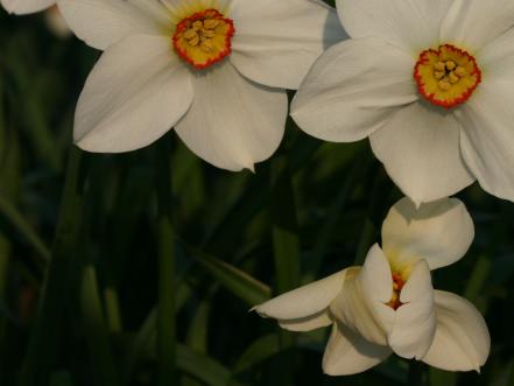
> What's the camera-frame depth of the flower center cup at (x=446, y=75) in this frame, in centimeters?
37.9 centimeters
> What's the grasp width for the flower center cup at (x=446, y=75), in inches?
0.6 inches
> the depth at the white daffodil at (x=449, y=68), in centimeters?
37.9 centimeters
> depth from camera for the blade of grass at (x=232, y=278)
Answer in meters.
0.433 meters
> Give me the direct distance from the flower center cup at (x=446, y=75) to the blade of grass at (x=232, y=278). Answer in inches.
3.6 inches
